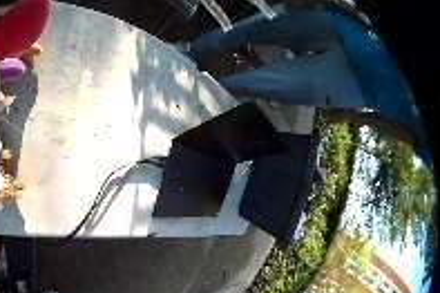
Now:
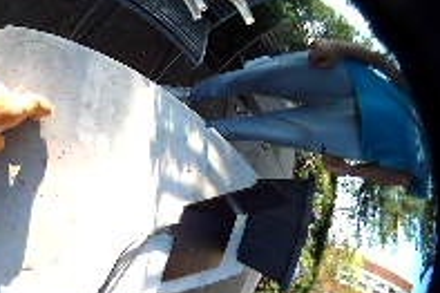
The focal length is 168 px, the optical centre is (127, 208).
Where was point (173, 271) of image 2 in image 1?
[165, 211]
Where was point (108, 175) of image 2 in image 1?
[92, 103]
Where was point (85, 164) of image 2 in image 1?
[71, 93]
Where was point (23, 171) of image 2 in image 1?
[18, 100]
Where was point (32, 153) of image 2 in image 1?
[25, 85]
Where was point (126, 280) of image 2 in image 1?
[114, 209]
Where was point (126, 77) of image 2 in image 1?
[109, 23]
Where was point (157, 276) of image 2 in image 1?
[148, 211]
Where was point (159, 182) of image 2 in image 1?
[144, 111]
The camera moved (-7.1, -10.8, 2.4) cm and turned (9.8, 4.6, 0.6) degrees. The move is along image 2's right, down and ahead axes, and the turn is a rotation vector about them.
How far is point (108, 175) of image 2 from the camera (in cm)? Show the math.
Match in image 1: (92, 103)
Lens distortion: too large to triangulate
Depth ≈ 33.6 cm
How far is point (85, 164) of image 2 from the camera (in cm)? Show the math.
Match in image 1: (71, 93)
Lens distortion: too large to triangulate
Depth ≈ 30.9 cm
